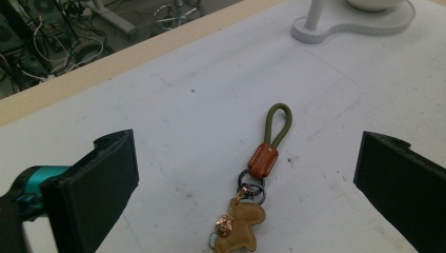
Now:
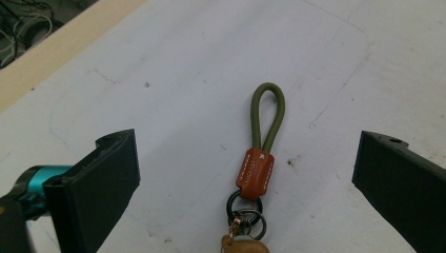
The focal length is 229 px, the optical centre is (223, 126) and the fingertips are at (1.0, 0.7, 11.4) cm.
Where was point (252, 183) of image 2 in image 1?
[260, 166]
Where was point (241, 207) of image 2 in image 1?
[249, 182]
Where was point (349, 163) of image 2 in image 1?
[335, 169]
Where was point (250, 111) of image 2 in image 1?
[266, 120]
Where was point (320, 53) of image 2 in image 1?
[323, 92]
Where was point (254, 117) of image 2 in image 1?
[267, 123]
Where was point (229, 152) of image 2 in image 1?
[246, 145]
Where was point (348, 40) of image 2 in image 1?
[345, 88]
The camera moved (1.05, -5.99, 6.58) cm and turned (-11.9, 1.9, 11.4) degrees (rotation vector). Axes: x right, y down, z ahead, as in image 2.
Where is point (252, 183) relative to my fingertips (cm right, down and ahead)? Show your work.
In image 1: (260, 166)
Lens distortion: small
Without the rotation = (260, 166) rotated by (11.9, -1.9, -11.4) degrees = (254, 111)
Parallax in y = 111 - 183 = -72 px
Pixels from centre = 111 - 126 = -15 px
Depth = (focal length · move down - pixels from centre · move ahead) / parallax = (229 · (-5.99) - (-15) · 6.58) / (-72) = (-1371.71 - (-98.7)) / (-72) = -1273.01 / (-72) = 17.7 cm
Right of the camera = (x - centre x) · depth / focal length = (252 - 223) · 17.7 / 229 = 2.2 cm
Down from the camera = (y - centre y) · depth / focal length = (183 - 126) · 17.7 / 229 = 4.4 cm
Offset = (right, down, depth) - fingertips = (2.2, 4.4, 17.7) - (1.0, 0.7, 11.4) = (1.2, 3.7, 6.3) cm
Between the fingers? no
